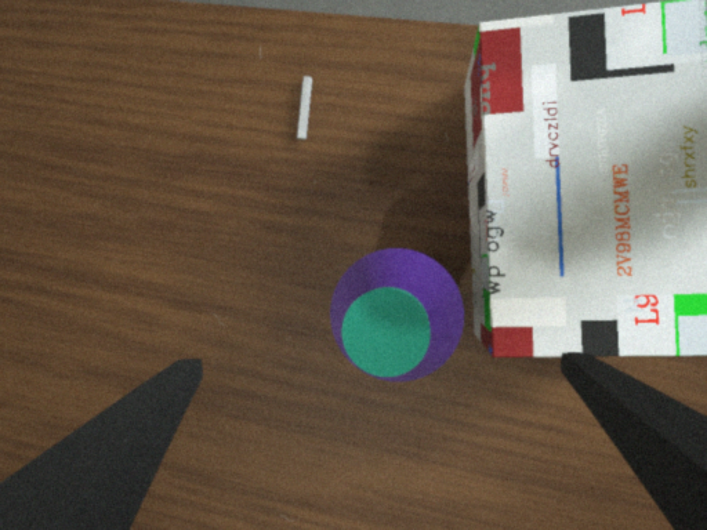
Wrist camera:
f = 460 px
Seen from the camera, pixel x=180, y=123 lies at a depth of 37 cm.
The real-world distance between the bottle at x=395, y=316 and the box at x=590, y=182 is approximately 15 cm.
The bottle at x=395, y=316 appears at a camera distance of 16 cm.
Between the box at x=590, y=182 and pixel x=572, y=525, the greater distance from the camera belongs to pixel x=572, y=525.
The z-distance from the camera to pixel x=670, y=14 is 23 cm.
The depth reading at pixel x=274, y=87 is 36 cm.
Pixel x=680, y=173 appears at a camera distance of 23 cm.
